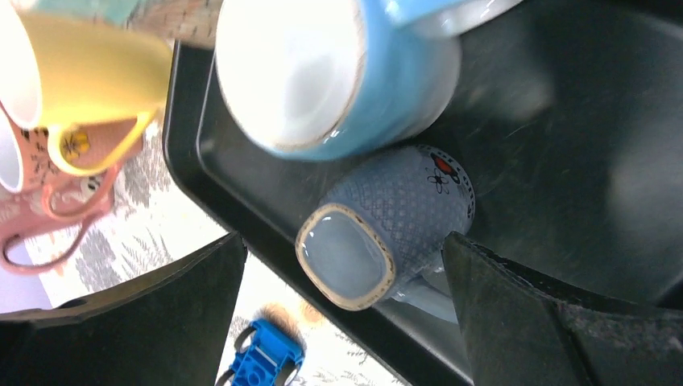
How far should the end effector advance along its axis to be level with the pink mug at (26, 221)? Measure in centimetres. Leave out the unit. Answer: 11.8
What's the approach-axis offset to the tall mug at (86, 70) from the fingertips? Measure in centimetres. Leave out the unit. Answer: 13.2
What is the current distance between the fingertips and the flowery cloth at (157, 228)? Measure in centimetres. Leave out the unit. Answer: 31.0
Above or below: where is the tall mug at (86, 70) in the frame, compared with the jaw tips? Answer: above
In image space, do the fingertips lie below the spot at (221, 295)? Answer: no
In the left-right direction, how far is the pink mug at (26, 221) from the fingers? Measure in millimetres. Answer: left 314
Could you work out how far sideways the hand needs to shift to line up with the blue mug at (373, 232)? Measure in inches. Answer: right 0.5
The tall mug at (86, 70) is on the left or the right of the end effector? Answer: left
